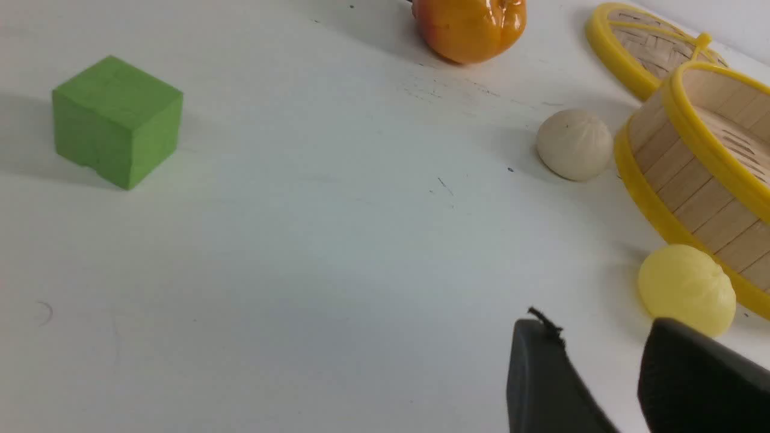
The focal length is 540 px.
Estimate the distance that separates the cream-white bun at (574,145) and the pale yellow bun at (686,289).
11.3 cm
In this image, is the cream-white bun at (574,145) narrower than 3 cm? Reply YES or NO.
NO
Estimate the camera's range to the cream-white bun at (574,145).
35.4 cm
